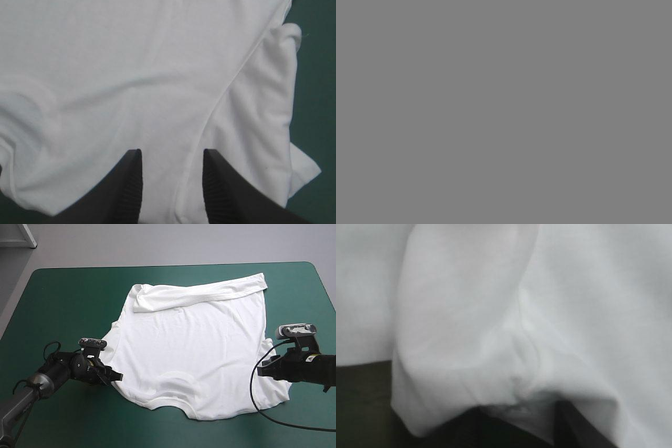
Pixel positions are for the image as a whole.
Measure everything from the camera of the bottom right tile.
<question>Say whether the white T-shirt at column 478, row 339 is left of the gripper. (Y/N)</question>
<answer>Y</answer>
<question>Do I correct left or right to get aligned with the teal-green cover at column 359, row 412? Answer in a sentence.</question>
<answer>Horizontally, the teal-green cover at column 359, row 412 is offset from the gripper to the left.</answer>
